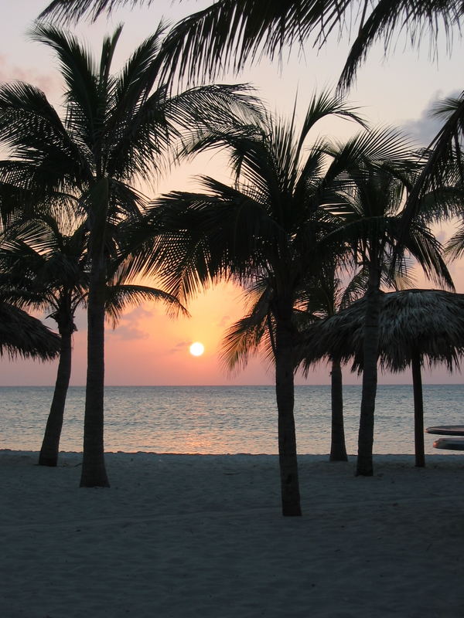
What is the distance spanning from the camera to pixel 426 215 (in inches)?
487

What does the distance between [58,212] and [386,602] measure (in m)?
9.98

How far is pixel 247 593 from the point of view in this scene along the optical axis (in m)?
5.19

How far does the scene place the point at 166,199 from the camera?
768cm

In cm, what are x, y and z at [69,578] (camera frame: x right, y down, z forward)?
(-132, 219, 558)

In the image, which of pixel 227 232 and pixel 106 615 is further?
pixel 227 232

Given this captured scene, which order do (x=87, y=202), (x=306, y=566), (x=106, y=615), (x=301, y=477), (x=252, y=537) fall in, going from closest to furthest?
(x=106, y=615), (x=306, y=566), (x=252, y=537), (x=87, y=202), (x=301, y=477)

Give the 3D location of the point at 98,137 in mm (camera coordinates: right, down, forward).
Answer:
(-2073, -2674, 10656)

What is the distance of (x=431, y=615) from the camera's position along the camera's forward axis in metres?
4.64

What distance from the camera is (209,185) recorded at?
7.78 metres

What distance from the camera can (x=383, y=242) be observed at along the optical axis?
8.93m

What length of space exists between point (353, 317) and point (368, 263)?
3.70 metres

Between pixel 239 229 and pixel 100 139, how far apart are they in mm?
3355

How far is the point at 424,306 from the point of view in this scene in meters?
13.8

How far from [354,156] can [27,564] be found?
575 cm

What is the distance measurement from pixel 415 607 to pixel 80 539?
3.69 metres

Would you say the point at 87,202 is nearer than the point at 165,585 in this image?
No

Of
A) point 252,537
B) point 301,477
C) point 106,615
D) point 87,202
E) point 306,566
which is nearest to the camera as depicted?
point 106,615

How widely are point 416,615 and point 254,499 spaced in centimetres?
557

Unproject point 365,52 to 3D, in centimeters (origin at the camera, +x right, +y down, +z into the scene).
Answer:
(94, -182, 484)

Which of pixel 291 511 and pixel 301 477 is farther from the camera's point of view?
pixel 301 477

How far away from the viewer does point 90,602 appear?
4930 mm

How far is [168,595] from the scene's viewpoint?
203 inches
